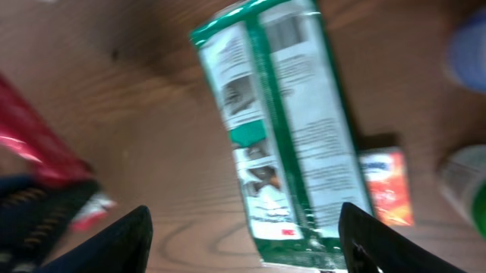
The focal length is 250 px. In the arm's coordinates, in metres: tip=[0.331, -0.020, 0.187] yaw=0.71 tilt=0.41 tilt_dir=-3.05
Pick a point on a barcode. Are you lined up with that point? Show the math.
Barcode: at (284, 30)
Spot straight below the gripper: (296, 139)
Gap right in the picture ≈ -0.018 m
Gap up in the picture ≈ 0.106 m
Picture right, in the arm's axes = (cos(yaw), sin(yaw)) = (cos(0.71), sin(0.71)) = (0.758, 0.652)
Picture up, in the arm's axes = (-sin(yaw), cos(yaw)) = (-0.652, 0.758)
Move = gap right × picture right + gap up × picture up = -0.018 × (0.758, 0.652) + 0.106 × (-0.652, 0.758) = (-0.083, 0.069) m
New position = tip + move = (0.331, -0.020) + (-0.083, 0.069) = (0.248, 0.049) m
Distance to move = √((-0.083)² + 0.069²) = 0.108 m
Lined up (within 0.02 m)? 0.108 ≥ 0.02, so no
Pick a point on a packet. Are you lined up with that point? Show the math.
Packet: at (262, 46)
Spot straight below the gripper: (296, 139)
Gap right in the picture ≈ -0.040 m
Gap up in the picture ≈ 0.092 m
Picture right, in the arm's axes = (cos(yaw), sin(yaw)) = (cos(0.71), sin(0.71)) = (0.758, 0.652)
Picture up, in the arm's axes = (-sin(yaw), cos(yaw)) = (-0.652, 0.758)
Move = gap right × picture right + gap up × picture up = -0.040 × (0.758, 0.652) + 0.092 × (-0.652, 0.758) = (-0.090, 0.044) m
New position = tip + move = (0.331, -0.020) + (-0.090, 0.044) = (0.241, 0.024) m
Distance to move = √((-0.090)² + 0.044²) = 0.100 m
Lined up (within 0.02 m)? 0.100 ≥ 0.02, so no
